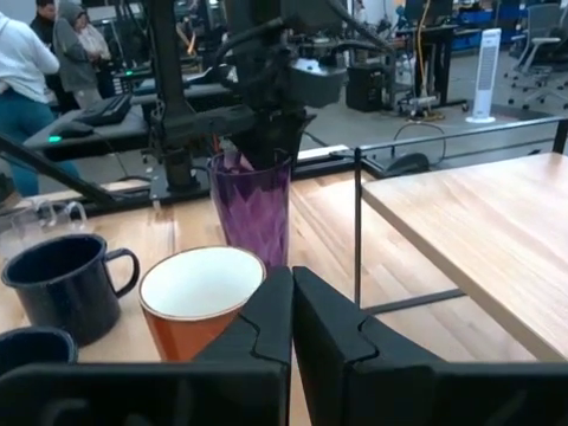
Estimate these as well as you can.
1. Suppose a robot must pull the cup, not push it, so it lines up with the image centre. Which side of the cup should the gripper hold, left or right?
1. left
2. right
2
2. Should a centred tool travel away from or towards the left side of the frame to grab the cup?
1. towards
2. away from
1
